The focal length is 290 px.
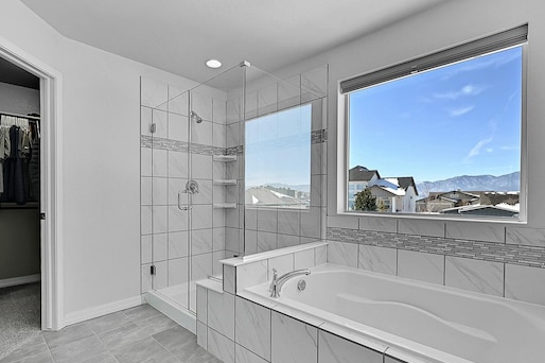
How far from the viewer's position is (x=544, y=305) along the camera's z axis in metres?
1.76

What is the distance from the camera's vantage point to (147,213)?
2858 millimetres

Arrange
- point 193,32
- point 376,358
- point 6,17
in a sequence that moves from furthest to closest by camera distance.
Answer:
point 193,32
point 6,17
point 376,358

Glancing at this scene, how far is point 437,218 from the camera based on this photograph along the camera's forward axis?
7.04 ft

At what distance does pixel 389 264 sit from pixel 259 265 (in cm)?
105

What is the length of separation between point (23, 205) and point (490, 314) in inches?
180

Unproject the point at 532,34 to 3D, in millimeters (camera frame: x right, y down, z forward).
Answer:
(1478, -834, 1858)

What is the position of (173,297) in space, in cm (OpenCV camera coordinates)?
(-96, 112, 267)

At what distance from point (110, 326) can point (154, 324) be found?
0.35 meters

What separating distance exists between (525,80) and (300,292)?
1.92 m

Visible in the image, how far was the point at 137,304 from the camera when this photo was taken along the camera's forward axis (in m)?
2.73

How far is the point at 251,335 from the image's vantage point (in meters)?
1.68

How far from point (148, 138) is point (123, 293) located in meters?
1.55

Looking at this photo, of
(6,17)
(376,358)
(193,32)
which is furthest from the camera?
(193,32)

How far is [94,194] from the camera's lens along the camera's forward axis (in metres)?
2.46

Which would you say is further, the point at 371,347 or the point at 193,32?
the point at 193,32

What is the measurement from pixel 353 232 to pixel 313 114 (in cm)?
111

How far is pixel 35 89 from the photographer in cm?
346

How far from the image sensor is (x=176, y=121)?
2935 millimetres

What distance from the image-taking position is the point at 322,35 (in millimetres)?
2508

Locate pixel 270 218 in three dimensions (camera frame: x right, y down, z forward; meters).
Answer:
(-0.02, 0.30, 2.37)

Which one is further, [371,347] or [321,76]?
[321,76]
